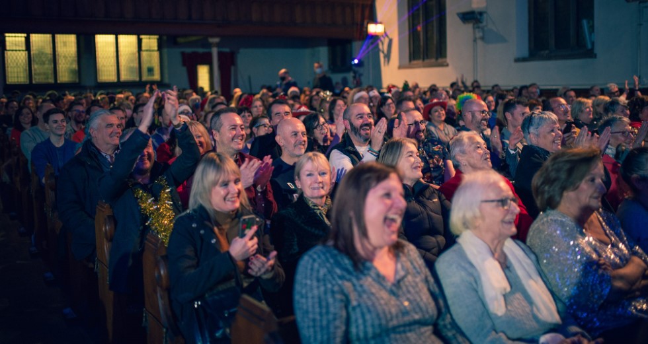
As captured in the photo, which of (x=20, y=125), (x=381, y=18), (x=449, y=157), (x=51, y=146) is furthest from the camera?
(x=381, y=18)

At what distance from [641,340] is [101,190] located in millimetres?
3323

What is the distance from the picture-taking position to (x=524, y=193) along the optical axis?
488 cm

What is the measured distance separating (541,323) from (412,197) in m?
1.53

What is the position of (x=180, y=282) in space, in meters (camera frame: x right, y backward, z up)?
(-0.70, -3.08, -0.54)

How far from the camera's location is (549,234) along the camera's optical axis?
3234 mm

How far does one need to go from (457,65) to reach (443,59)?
1.01 meters

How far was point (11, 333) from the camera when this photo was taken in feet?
15.9

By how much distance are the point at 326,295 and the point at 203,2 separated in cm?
1650

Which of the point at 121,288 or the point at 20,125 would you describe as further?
the point at 20,125

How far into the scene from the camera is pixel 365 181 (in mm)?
2488

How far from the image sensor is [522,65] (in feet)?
50.5

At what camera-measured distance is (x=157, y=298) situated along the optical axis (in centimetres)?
359

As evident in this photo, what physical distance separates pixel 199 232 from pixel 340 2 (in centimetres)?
1732

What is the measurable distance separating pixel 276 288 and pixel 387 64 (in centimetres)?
1823

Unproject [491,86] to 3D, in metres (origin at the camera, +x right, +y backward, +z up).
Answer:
(4.32, -16.23, 2.20)

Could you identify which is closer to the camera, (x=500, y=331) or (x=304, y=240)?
(x=500, y=331)

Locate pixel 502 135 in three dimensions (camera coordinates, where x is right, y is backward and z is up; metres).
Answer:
(2.06, -7.28, 0.43)

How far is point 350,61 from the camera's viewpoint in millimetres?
22688

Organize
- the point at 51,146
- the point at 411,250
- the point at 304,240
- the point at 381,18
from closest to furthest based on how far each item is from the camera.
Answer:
the point at 411,250 < the point at 304,240 < the point at 51,146 < the point at 381,18

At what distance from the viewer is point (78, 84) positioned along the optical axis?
74.8 ft

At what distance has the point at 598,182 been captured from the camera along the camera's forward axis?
337 centimetres

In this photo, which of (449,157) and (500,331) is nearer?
(500,331)
